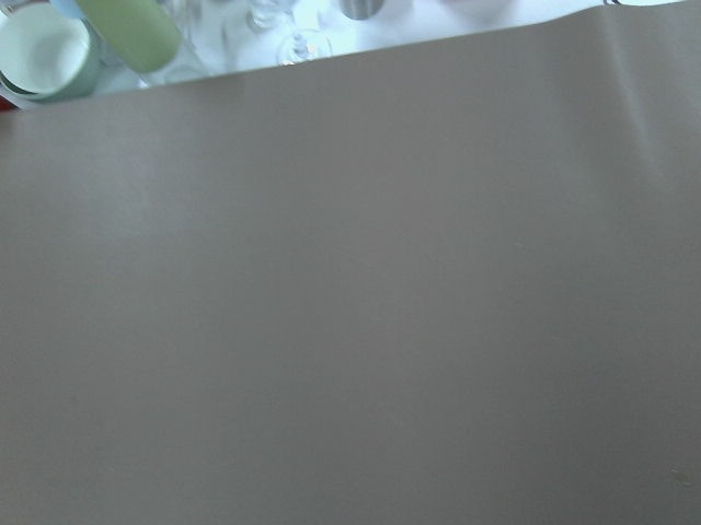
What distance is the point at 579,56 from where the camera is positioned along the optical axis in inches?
18.47

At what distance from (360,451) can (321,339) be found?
0.099m

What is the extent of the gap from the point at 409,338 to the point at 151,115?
0.350 metres

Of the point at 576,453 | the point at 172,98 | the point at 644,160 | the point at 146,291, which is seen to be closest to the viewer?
the point at 576,453

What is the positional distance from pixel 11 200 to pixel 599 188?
58.0 centimetres

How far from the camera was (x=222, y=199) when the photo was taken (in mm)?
496

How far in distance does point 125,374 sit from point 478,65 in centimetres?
44.0

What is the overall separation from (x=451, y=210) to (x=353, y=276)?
10.6 centimetres

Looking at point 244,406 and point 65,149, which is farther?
point 65,149

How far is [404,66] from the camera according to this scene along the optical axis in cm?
49.5

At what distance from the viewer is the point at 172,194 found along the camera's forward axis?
0.506 meters

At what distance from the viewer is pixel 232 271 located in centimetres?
47.8

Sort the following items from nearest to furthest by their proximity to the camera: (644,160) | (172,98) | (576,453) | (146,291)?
(576,453) → (644,160) → (146,291) → (172,98)

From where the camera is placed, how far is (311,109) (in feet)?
1.645

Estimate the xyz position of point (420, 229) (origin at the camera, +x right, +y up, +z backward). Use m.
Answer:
(0.062, 0.033, -0.458)

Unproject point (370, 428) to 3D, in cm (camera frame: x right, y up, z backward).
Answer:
(1.7, -13.7, -42.7)

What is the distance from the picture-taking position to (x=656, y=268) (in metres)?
0.419

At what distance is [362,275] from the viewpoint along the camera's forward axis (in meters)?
0.457

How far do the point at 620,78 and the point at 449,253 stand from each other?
223mm

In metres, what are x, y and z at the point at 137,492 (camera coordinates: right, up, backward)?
(-0.188, -0.200, -0.447)

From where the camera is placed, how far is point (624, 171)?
44.0cm

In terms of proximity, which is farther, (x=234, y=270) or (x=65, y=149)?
(x=65, y=149)

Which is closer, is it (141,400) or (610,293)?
(610,293)
